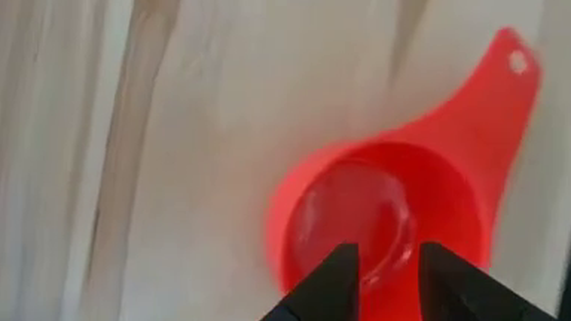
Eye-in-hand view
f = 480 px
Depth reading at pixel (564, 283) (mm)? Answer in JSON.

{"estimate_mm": 242}

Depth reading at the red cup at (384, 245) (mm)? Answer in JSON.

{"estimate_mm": 208}

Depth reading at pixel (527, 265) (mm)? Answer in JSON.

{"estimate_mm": 232}

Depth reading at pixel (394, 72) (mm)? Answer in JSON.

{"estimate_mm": 206}

